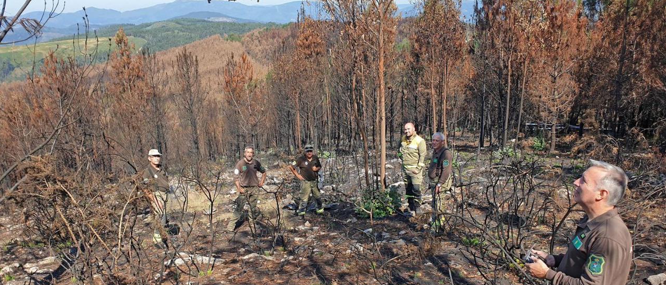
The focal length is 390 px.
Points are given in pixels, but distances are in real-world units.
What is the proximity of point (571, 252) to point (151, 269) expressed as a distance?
391 cm

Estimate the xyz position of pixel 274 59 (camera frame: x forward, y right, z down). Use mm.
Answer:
(27364, -4185, -5878)

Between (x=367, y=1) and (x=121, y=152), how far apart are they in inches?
584

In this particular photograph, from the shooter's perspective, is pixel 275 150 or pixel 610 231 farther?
pixel 275 150

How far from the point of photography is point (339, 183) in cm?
1187

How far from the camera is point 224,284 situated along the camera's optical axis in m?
4.89

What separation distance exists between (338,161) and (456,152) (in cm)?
484

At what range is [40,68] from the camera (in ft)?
53.9

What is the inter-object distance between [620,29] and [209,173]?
757 inches

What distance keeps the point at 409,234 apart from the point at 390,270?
1.72 metres

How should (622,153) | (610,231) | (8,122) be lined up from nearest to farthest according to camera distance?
1. (610,231)
2. (622,153)
3. (8,122)

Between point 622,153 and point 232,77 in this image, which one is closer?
point 622,153

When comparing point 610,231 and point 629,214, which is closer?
point 610,231

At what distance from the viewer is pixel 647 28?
14.9 metres

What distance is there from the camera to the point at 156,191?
628cm

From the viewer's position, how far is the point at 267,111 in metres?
32.3

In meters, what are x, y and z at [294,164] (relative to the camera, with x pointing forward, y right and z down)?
(7.99, -0.80, 0.46)

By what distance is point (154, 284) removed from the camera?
4456 mm

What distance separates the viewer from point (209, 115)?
154 ft

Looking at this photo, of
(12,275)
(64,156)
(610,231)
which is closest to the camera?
(610,231)

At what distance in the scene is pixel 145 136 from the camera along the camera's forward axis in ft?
75.3

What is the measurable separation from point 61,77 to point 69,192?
402 inches

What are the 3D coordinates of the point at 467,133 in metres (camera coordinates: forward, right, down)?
(29.75, 10.38, -0.69)
